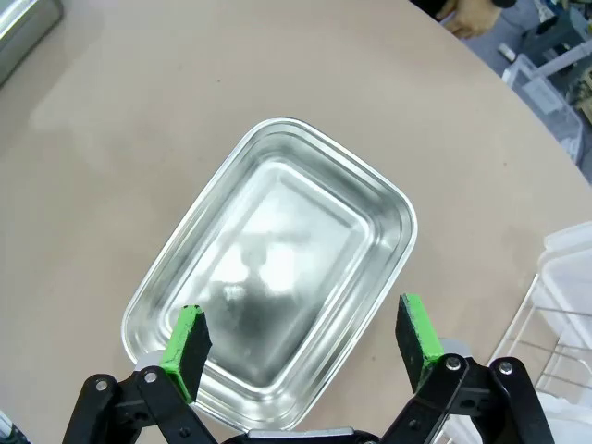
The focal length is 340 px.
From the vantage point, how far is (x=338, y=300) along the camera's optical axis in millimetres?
252

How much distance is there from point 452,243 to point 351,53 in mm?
192

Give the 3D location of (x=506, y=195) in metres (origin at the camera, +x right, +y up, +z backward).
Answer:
(0.205, 0.034, -0.285)

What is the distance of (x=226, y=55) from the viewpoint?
0.845ft

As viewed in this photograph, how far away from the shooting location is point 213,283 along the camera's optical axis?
0.242 metres

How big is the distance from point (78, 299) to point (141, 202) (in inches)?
3.75

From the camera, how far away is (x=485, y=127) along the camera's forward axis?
0.945 ft

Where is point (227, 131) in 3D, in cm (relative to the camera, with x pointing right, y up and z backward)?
(-5.4, 7.7, -25.2)

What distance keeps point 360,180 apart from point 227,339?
150 millimetres

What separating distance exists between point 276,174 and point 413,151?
4.74 inches

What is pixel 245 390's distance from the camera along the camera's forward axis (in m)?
0.232

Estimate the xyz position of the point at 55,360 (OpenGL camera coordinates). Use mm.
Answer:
(-203, -110, -218)

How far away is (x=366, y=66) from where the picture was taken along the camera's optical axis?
27.4 centimetres

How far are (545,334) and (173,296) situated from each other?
1.210ft

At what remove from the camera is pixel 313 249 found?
25.4cm

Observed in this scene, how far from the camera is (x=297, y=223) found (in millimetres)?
254

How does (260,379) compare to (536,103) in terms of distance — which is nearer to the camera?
(260,379)

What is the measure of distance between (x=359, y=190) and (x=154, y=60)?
0.673 ft

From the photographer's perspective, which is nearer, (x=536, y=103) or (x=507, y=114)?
(x=507, y=114)

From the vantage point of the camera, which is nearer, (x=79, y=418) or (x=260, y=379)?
(x=79, y=418)

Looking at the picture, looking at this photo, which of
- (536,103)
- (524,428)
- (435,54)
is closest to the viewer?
(524,428)

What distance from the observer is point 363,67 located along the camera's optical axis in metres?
0.274

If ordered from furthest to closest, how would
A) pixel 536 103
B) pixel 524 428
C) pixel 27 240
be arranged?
pixel 536 103 > pixel 27 240 > pixel 524 428
